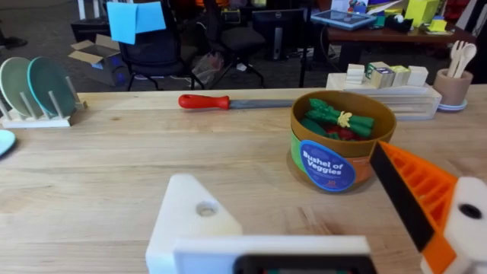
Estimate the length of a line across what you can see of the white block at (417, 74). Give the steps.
Physical size: about 3.6 cm
Opposite edges: (416, 85), (418, 67)
Size in the image = sqrt((418 - 416)^2 + (85 - 67)^2) = 18 px
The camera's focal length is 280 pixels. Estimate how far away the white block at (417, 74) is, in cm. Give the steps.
Depth = focal length * physical size / size in the image = 280 * 3.6 / 18 = 56.0 cm
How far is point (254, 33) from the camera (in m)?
2.522
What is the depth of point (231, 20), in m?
2.797
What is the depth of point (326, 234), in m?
0.338
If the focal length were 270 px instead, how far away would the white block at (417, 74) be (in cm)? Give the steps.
Depth = focal length * physical size / size in the image = 270 * 3.6 / 18 = 54.0 cm
